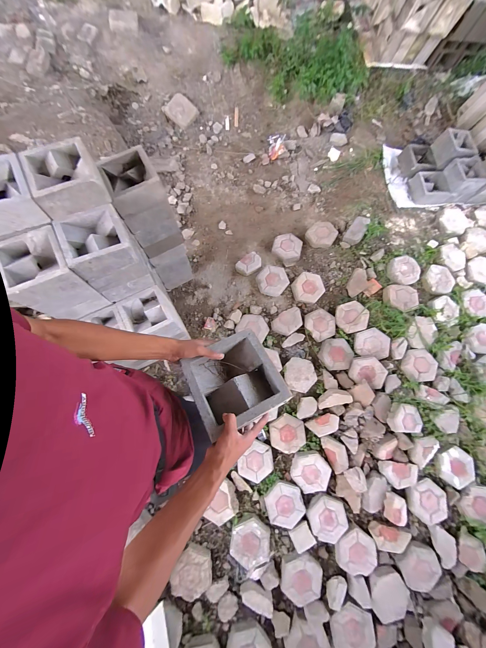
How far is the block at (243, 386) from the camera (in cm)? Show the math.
Endpoints: (198, 411), (277, 368)
Actual size ≈ 21.2 cm
Size in the image = √((277 - 198)² + (411 - 368)²) = 90 px
Focal length ≈ 230 px
Distance = focal length × actual size / size in the image = 230 × 21.2 / 90 = 54.2 cm
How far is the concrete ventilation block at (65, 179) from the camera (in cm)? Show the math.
Endpoints: (53, 142), (77, 213)
Actual size ≈ 25.2 cm
Size in the image = √((77 - 53)² + (213 - 142)²) = 75 px
Distance = focal length × actual size / size in the image = 230 × 25.2 / 75 = 77.3 cm
